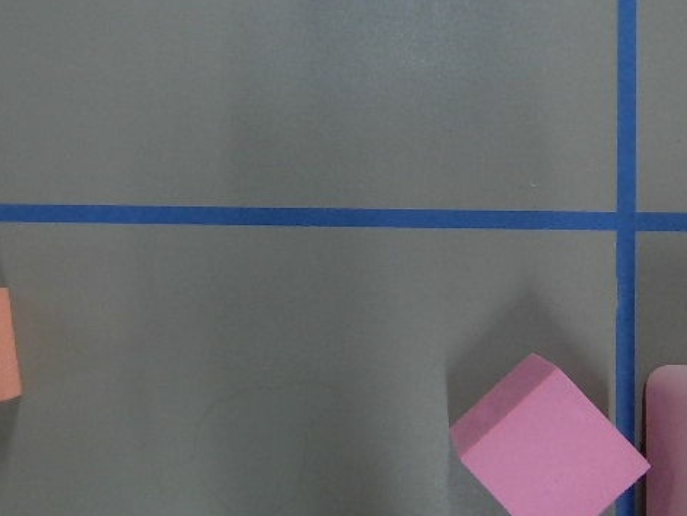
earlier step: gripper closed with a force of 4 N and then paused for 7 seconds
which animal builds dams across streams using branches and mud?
a beaver
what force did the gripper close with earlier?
it closed with a force of 4 N.
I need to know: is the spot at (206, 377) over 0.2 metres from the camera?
Yes.
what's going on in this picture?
a grey surface is seen from above with crossing strips of blue tape, a pink block at the lower right, part of a rounded pink object at the right edge and a bit of an orange block at the left edge.
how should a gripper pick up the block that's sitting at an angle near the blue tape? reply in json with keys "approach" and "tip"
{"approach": "come straight down from above and rotate the jaws to line up with two opposite sides", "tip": "close gently and watch for the rounded object just to the right"}
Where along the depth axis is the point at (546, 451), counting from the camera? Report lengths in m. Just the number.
0.297
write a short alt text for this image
pink and orange blocks on a grey surface marked with blue tape lines.
